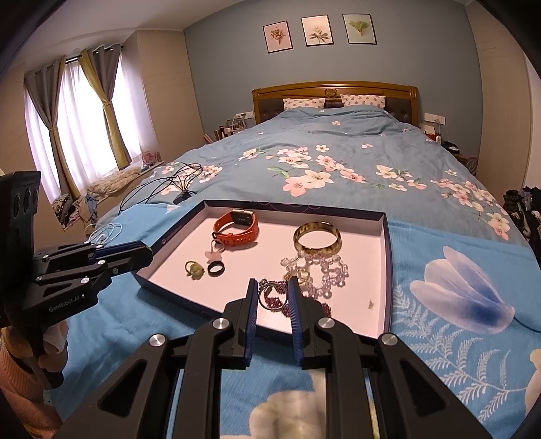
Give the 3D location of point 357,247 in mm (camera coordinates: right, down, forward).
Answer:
(108, 17, 246)

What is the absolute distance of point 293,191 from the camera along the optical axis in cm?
51.6

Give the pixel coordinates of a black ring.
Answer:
(215, 269)

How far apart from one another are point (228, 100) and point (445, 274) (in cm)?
281.7

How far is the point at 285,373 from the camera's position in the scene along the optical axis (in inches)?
5.56

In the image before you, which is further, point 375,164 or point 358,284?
point 375,164

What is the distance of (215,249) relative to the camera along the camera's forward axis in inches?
11.28

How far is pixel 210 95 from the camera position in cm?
226.4

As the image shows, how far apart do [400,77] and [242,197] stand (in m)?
2.120

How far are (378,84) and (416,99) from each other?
0.407 m

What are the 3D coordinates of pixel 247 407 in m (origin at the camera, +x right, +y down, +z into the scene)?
(-0.019, 0.136, 0.120)

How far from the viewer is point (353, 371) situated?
48mm

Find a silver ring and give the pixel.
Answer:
[270, 295]

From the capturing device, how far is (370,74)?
1.439 meters

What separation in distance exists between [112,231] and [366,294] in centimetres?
52.1

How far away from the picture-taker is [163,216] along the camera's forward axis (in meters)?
0.388

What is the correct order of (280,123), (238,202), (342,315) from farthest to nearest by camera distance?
(280,123)
(238,202)
(342,315)

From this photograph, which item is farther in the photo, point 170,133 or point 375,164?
point 170,133

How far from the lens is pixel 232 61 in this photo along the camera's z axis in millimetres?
1861

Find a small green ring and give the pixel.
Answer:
[194,269]
